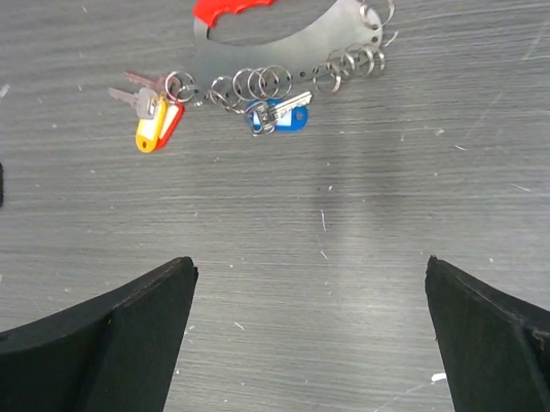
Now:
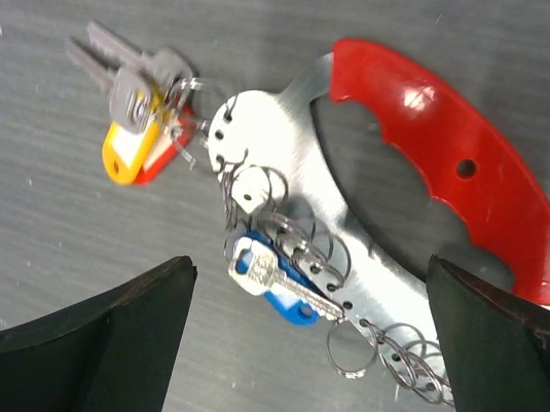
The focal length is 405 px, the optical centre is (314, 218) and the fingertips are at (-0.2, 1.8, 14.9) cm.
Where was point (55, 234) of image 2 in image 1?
[108, 202]
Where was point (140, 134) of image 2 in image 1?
[155, 117]
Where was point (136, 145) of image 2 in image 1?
[154, 125]
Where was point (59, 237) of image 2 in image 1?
[111, 203]
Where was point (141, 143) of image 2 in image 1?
[157, 122]
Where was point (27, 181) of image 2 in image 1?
[91, 172]
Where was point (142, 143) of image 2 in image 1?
[157, 121]
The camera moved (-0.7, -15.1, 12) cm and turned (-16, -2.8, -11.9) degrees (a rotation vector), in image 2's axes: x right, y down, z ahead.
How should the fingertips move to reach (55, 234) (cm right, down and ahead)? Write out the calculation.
Same point in image 1: (108, 202)
Lens distortion: small
Corrected for the turn = (108, 202) rotated by (16, 2.8, 11.9) degrees = (140, 44)
Parallax in y = 44 - 234 = -190 px
Pixels from centre = 44 - 218 = -174 px
Depth = (focal length * move down - pixels from centre * move ahead) / parallax = (405 * (-15.1) - (-174) * 12) / (-190) = (-6115.5 - (-2088)) / (-190) = -4027.5 / (-190) = 21.2 cm
Right of the camera ≈ -13.7 cm
Down from the camera ≈ 0.9 cm
From the fingertips = (right, down, depth) - fingertips = (-13.7, 0.9, 21.2) - (-0.2, 1.8, 14.9) = (-13.5, -0.9, 6.3) cm
Between the fingers? no
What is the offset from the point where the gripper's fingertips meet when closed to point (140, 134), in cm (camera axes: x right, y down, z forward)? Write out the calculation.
Same point in image 1: (155, 117)
Lens distortion: small
Corrected for the turn = (155, 117) rotated by (16, 2.8, 11.9) degrees = (198, -46)
Parallax in y = -46 - 134 = -180 px
Pixels from centre = -46 - 218 = -264 px
Depth = (focal length * move down - pixels from centre * move ahead) / parallax = (405 * (-15.1) - (-264) * 12) / (-180) = (-6115.5 - (-3168)) / (-180) = -2947.5 / (-180) = 16.4 cm
Right of the camera = (x - centre x) * depth / focal length = (140 - 314) * 16.4 / 405 = -7.0 cm
Down from the camera = (y - centre y) * depth / focal length = (134 - 218) * 16.4 / 405 = -3.4 cm
From the fingertips = (right, down, depth) - fingertips = (-7.0, -3.4, 16.4) - (-0.2, 1.8, 14.9) = (-6.8, -5.2, 1.5) cm
Between the fingers? no
